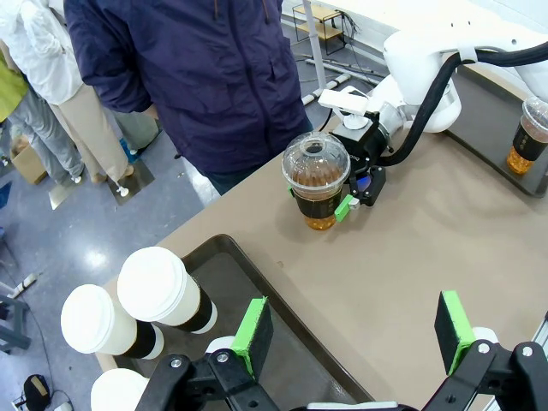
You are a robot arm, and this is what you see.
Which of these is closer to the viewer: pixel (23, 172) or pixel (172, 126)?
Pixel (172, 126)

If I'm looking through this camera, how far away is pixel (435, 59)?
About 350 mm

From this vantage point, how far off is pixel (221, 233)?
About 553 mm

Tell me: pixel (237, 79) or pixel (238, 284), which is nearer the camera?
Pixel (238, 284)

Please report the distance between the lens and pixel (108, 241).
About 1681 mm

